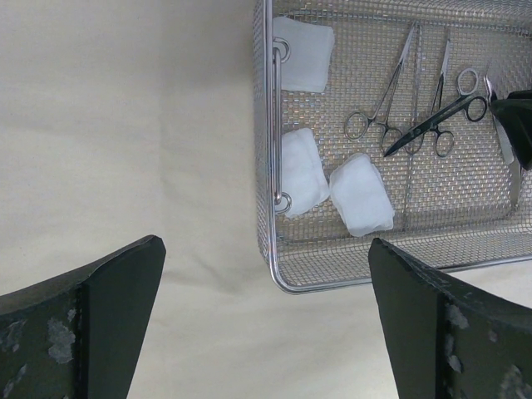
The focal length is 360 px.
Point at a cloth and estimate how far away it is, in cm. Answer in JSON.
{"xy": [310, 37], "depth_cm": 30.3}
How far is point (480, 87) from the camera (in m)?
0.371
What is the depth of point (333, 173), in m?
0.336
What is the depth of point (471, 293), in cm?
8.8
